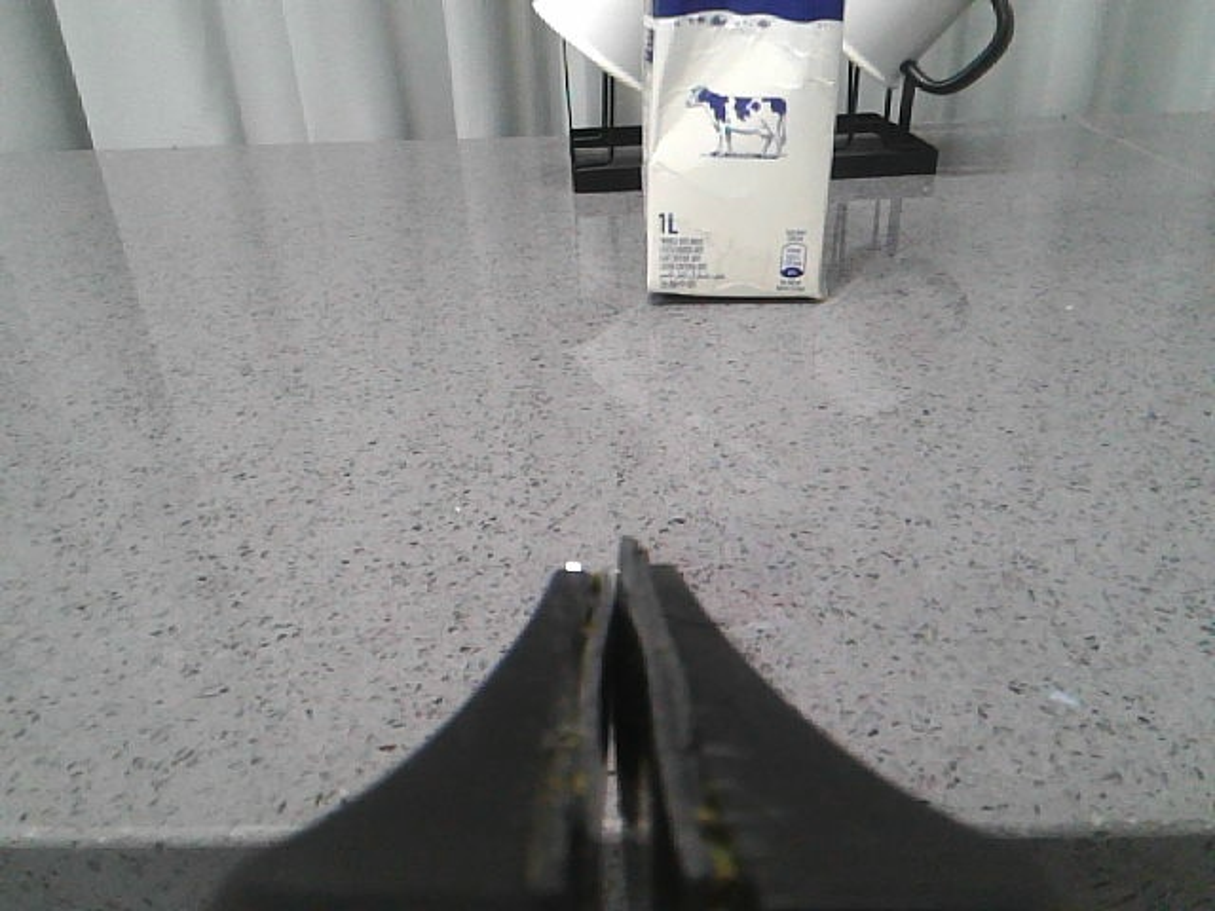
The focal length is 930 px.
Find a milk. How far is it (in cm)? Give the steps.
Pixel: (741, 71)
Edges: (645, 146), (832, 149)
Size in pixels = √((832 − 645)² + (149 − 146)²) = 187 px
Physical size ≈ 7.1 cm
Depth = focal length × physical size / size in pixels = 930 × 7.1 / 187 = 35.3 cm
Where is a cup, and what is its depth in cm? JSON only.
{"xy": [887, 33], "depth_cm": 51.9}
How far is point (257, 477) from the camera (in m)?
0.28
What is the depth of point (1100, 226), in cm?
47.2
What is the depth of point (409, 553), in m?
0.25
